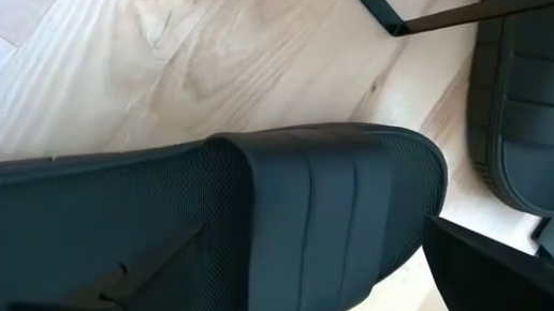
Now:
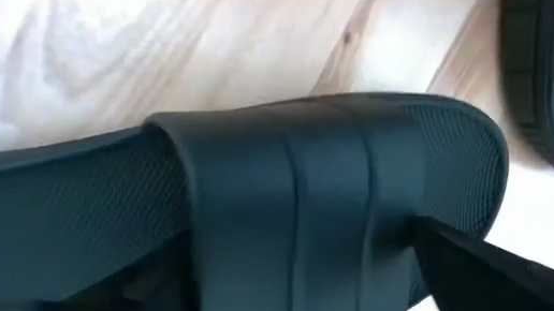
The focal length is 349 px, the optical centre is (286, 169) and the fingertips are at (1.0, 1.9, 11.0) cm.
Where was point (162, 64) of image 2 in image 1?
[257, 88]
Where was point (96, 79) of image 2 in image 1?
[215, 91]
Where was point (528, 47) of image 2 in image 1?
[485, 111]
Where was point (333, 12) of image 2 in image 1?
[366, 71]
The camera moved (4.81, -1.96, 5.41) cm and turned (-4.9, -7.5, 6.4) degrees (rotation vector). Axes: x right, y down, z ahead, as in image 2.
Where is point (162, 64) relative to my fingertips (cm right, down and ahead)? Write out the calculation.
Same point in image 1: (257, 88)
Lens distortion: small
Without the rotation = (257, 88) rotated by (4.9, 7.5, -6.4) degrees = (292, 58)
Parallax in x = 292 - 162 = 130 px
Pixels from centre = 292 - 286 = 6 px
Depth = (focal length * move right - pixels from centre * move ahead) / parallax = (349 * 4.81 - 6 * 5.41) / 130 = (1678.69 - 32.46) / 130 = 1646.23 / 130 = 12.7 cm
Right of the camera = (x - centre x) * depth / focal length = (162 - 286) * 12.7 / 349 = -4.5 cm
Down from the camera = (y - centre y) * depth / focal length = (64 - 169) * 12.7 / 349 = -3.8 cm
Offset = (right, down, depth) - fingertips = (-4.5, -3.8, 12.7) - (1.0, 1.9, 11.0) = (-5.5, -5.7, 1.7) cm
If I closed now, would that point be between the fingertips? no
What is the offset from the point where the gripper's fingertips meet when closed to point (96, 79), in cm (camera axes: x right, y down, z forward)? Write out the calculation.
Same point in image 1: (215, 91)
Lens distortion: small
Without the rotation = (215, 91) rotated by (4.9, 7.5, -6.4) degrees = (251, 67)
Parallax in x = 251 - 96 = 155 px
Pixels from centre = 251 - 286 = -35 px
Depth = (focal length * move right - pixels from centre * move ahead) / parallax = (349 * 4.81 - (-35) * 5.41) / 155 = (1678.69 - (-189.35)) / 155 = 1868.04 / 155 = 12.1 cm
Right of the camera = (x - centre x) * depth / focal length = (96 - 286) * 12.1 / 349 = -6.6 cm
Down from the camera = (y - centre y) * depth / focal length = (79 - 169) * 12.1 / 349 = -3.1 cm
Offset = (right, down, depth) - fingertips = (-6.6, -3.1, 12.1) - (1.0, 1.9, 11.0) = (-7.6, -5.0, 1.1) cm
If I closed now, would that point be between the fingertips? no
